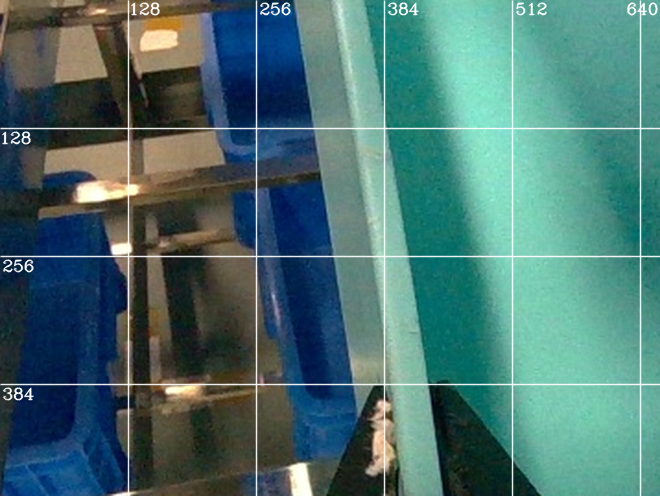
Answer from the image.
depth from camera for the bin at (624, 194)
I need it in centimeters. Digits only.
19.3
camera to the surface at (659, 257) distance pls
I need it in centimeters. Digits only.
19.0
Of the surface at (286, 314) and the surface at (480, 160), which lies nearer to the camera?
surface at (480, 160)
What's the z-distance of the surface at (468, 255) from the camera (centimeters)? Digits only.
18.0
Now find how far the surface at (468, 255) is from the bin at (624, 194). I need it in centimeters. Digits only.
4.7
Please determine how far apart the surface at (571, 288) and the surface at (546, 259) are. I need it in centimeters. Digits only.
0.9
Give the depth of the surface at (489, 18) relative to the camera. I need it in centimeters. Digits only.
20.0
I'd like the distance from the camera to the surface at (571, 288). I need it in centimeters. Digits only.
18.2
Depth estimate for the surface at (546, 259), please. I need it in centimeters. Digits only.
18.4
